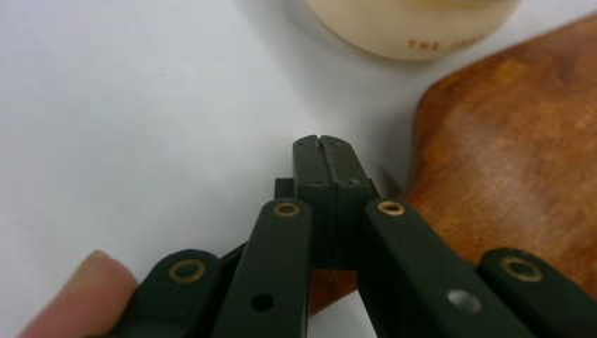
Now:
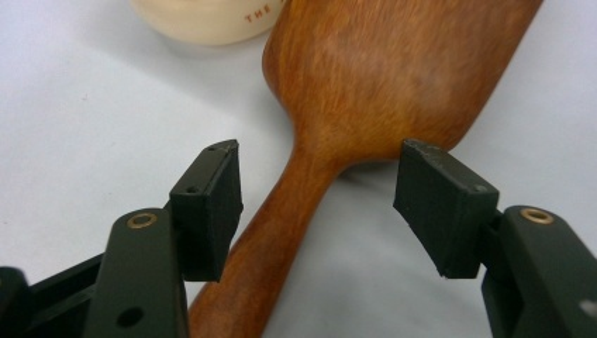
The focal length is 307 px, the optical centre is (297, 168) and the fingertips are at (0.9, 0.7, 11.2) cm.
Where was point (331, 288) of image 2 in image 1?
out of view
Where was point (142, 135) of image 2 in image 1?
[204, 87]
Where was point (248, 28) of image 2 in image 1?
[401, 51]
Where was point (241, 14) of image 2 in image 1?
[408, 36]
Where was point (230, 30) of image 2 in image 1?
[384, 42]
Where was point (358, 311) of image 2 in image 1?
out of view
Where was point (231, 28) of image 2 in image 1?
[387, 42]
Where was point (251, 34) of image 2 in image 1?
[396, 56]
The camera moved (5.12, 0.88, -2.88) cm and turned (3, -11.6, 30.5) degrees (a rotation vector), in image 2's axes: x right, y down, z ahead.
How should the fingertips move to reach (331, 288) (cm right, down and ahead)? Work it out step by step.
In image 1: out of view, so can't triangulate
Depth ≈ 12.4 cm
Right of the camera = (x - centre x) * depth / focal length = (331 - 297) * 12.4 / 307 = 1.4 cm
Down from the camera = (y - centre y) * depth / focal length = (288 - 168) * 12.4 / 307 = 4.8 cm
Offset = (right, down, depth) - fingertips = (1.4, 4.8, 12.4) - (0.9, 0.7, 11.2) = (0.5, 4.1, 1.2) cm
Is that point where the fingertips would close? no
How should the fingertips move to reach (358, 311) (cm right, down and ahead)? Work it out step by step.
In image 1: out of view, so can't triangulate
Depth ≈ 12.0 cm
Right of the camera = (x - centre x) * depth / focal length = (358 - 297) * 12.0 / 307 = 2.4 cm
Down from the camera = (y - centre y) * depth / focal length = (311 - 168) * 12.0 / 307 = 5.6 cm
Offset = (right, down, depth) - fingertips = (2.4, 5.6, 12.0) - (0.9, 0.7, 11.2) = (1.5, 4.9, 0.8) cm
Is that point where the fingertips would close? no
